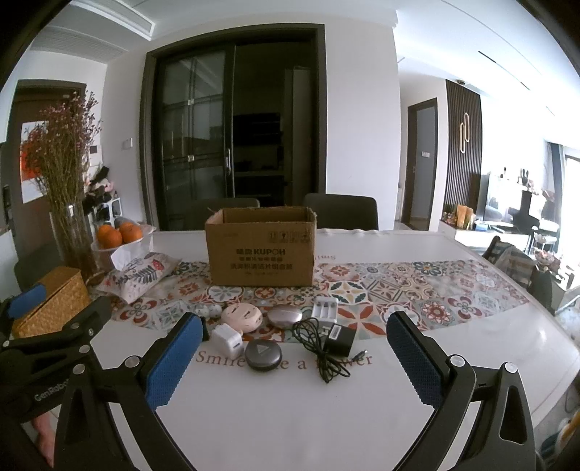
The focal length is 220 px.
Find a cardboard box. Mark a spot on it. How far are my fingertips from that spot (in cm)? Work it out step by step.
Where the fingertips would meet: at (295, 311), depth ≈ 12.9 cm
Cardboard box: at (254, 246), depth ≈ 44.3 cm
Ahead = object depth − fingertip depth = 44.3 − 12.9 = 31.4 cm
Right of the fingertips ≈ -7.9 cm
Down from the fingertips ≈ -4.3 cm
Total distance = √(ahead² + right² + down²) = √(31.4² + (-7.9)² + (-4.3)²) = 32.7 cm
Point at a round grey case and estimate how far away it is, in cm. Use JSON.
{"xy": [262, 354], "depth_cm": 28.8}
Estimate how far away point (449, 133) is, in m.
2.004
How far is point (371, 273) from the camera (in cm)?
54.9
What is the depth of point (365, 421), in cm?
20.4
